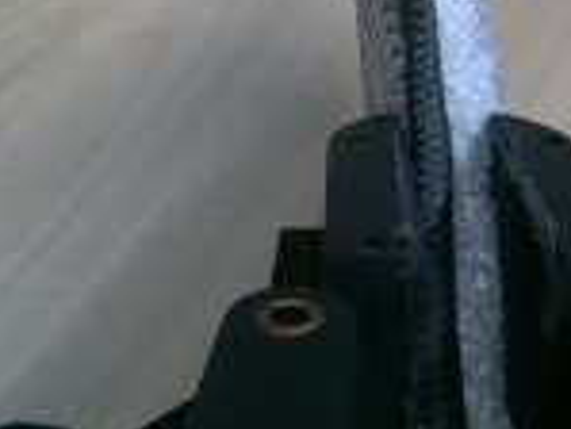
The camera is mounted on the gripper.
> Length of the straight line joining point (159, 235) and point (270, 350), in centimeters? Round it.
12 cm
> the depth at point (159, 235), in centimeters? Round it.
19 cm
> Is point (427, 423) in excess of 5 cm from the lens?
yes
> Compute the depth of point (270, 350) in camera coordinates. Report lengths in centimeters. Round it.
7 cm
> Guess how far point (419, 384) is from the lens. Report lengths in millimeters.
89 mm
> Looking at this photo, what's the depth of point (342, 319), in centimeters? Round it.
7 cm
